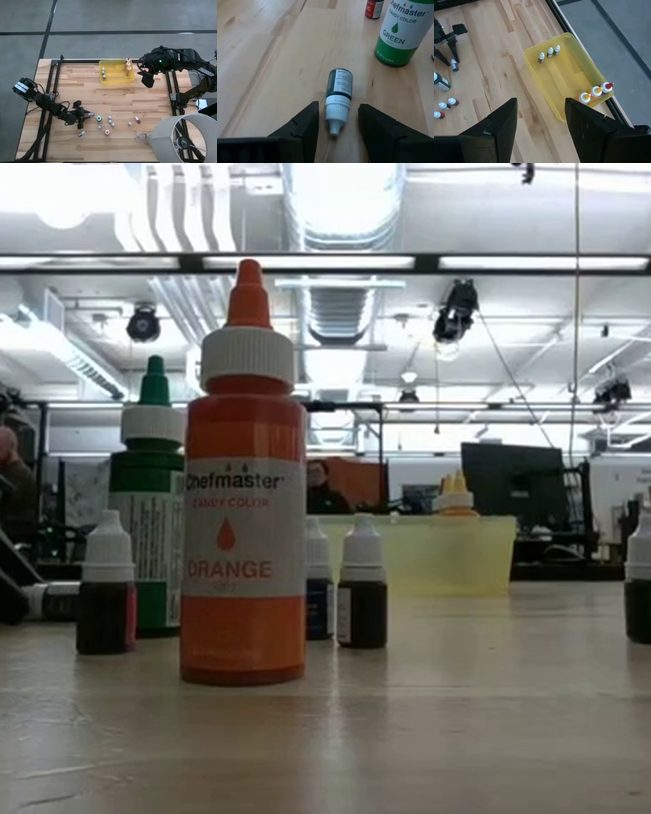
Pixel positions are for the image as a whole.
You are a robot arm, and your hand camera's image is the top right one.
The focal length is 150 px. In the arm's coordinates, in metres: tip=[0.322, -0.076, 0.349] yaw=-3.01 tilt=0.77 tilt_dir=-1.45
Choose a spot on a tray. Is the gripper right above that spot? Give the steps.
Tray: at (568, 86)
Where the gripper would land: (532, 134)
Error right in the picture ≈ 0.121 m
Error up in the picture ≈ 0.155 m
Picture right, in the arm's axes = (cos(yaw), sin(yaw)) = (cos(-3.01), sin(-3.01)) = (-0.991, -0.131)
Picture up, in the arm's axes = (-sin(yaw), cos(yaw)) = (0.131, -0.991)
Move = error right × picture right + error up × picture up = 0.121 × (-0.991, -0.131) + 0.155 × (0.131, -0.991) = (-0.100, -0.169) m
Target = tip + move = (0.322, -0.076) + (-0.100, -0.169) = (0.222, -0.245) m
Distance to move = √((-0.100)² + (-0.169)²) = 0.196 m
Lined up (within 0.02 m)? 0.196 ≥ 0.02, so no
